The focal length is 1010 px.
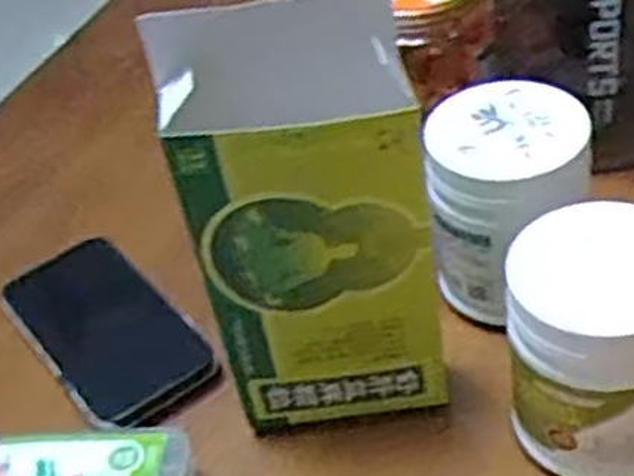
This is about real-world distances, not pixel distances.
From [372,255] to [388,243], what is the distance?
0.41 inches

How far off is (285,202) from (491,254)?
0.149 metres

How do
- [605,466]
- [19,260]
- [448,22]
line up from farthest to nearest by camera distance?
[19,260]
[448,22]
[605,466]

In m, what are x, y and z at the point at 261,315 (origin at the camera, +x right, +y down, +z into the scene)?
(-0.028, 0.038, 0.503)

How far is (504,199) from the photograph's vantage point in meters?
0.529

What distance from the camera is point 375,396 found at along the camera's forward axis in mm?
545

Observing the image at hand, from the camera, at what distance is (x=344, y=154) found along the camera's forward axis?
438 mm

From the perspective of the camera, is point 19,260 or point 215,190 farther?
point 19,260

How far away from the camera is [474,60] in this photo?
0.714m

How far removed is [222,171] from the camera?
442mm

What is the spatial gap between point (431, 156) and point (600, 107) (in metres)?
0.168

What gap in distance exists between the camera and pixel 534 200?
527 millimetres

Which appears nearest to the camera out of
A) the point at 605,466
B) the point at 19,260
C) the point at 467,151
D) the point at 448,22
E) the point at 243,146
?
the point at 243,146

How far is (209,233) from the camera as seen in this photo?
467 mm

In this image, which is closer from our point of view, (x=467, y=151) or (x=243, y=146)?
(x=243, y=146)

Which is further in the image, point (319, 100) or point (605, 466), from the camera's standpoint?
point (319, 100)

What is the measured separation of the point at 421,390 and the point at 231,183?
0.173 metres

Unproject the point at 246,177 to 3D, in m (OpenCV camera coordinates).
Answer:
(-0.031, -0.026, 0.444)

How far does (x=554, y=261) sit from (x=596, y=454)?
0.098 meters

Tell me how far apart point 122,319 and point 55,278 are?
0.066 metres

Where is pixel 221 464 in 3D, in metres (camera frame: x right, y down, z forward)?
(-0.053, 0.125, 0.554)

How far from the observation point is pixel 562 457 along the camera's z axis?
1.632 feet

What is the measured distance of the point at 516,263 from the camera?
1.549ft
